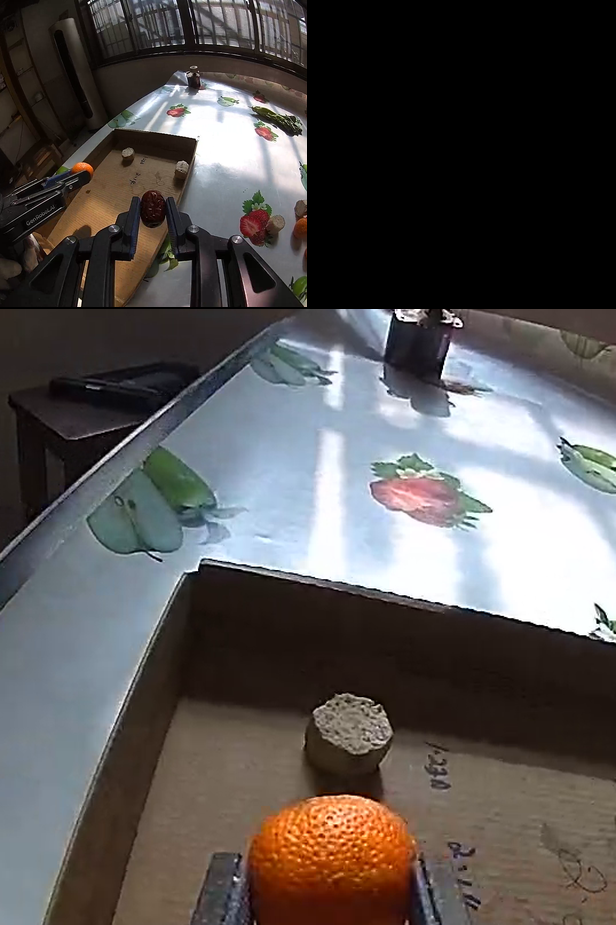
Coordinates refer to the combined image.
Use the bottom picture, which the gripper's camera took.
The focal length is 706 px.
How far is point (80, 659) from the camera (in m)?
0.252
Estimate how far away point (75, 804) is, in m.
0.217
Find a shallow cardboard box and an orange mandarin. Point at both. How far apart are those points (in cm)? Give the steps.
Shallow cardboard box: pixel (565, 915), depth ≈ 21.5 cm
Orange mandarin: pixel (332, 875), depth ≈ 11.4 cm
Difference across the image ≈ 8.8 cm
Depth difference = 21.5 - 11.4 = 10.1 cm
Distance = √(difference across the image² + depth difference²) = √(8.8² + 10.1²) = 13.4 cm
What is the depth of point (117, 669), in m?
0.260
